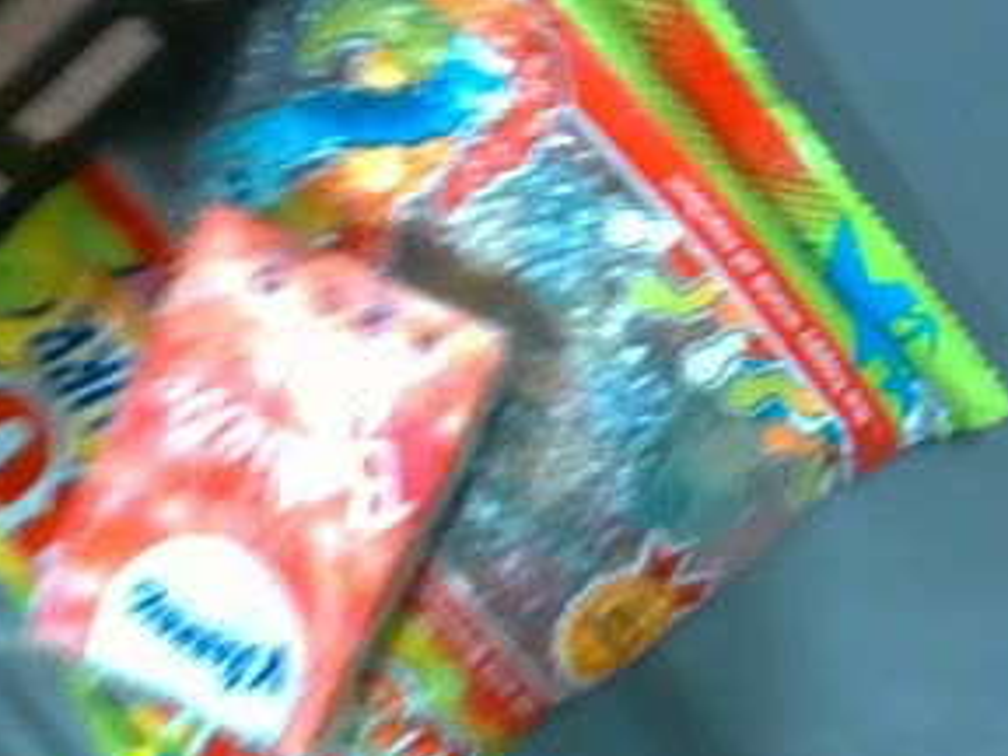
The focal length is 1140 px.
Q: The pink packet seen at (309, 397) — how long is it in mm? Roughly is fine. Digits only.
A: 75
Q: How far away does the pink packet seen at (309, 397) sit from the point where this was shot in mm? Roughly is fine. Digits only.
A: 175
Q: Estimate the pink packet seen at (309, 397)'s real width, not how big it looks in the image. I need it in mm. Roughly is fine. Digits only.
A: 52
